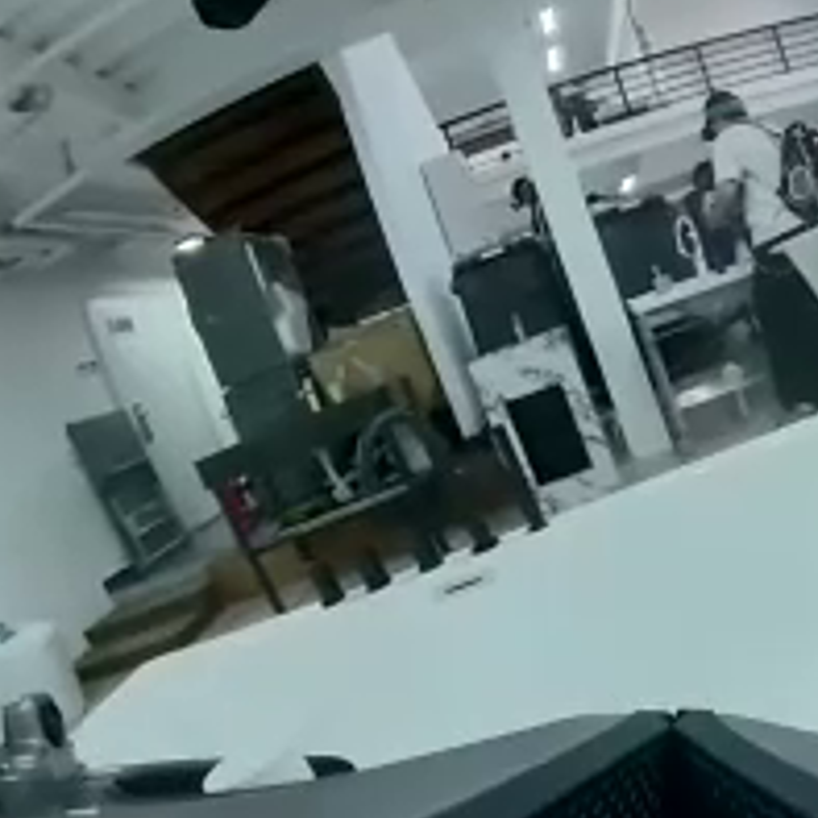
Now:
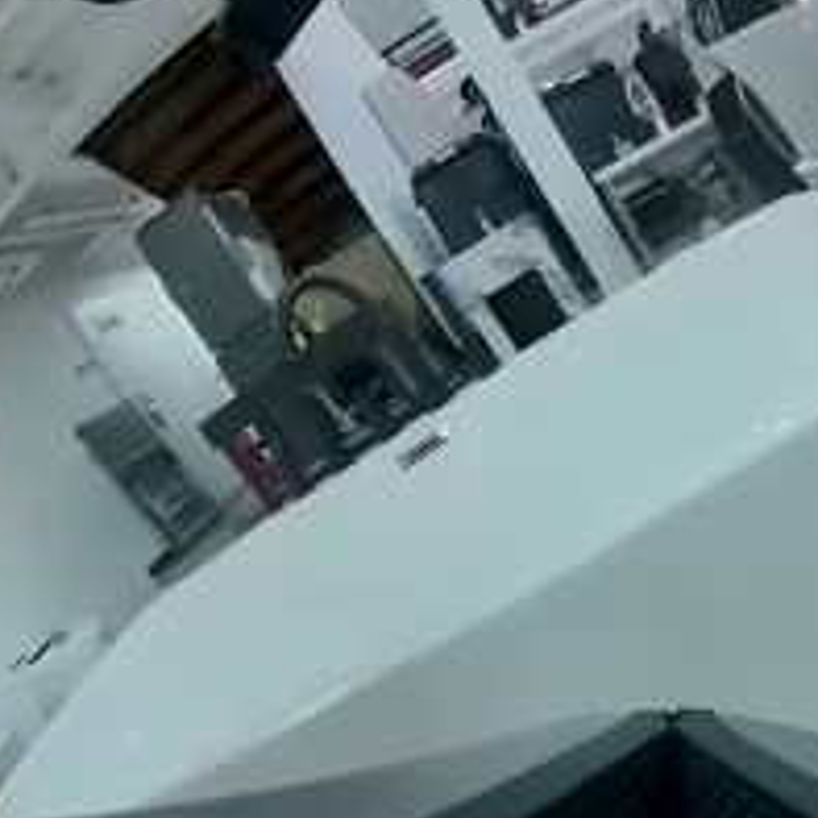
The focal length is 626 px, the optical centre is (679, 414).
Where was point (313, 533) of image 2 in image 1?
[335, 637]
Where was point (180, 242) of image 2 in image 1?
[216, 274]
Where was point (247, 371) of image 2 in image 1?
[252, 415]
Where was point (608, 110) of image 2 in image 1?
[654, 241]
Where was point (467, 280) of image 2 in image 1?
[492, 381]
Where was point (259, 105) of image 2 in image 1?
[321, 158]
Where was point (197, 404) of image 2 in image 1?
[193, 433]
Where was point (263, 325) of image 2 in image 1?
[278, 374]
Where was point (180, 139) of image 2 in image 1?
[238, 172]
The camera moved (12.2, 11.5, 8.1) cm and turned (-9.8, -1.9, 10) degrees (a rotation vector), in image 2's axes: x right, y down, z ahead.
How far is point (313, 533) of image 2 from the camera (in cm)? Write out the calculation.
Same point in image 1: (335, 637)
Lens distortion: too large to triangulate
Estimated depth ≈ 96.4 cm
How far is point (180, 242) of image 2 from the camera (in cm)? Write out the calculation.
Same point in image 1: (216, 274)
Lens distortion: too large to triangulate
Estimated depth ≈ 286.5 cm
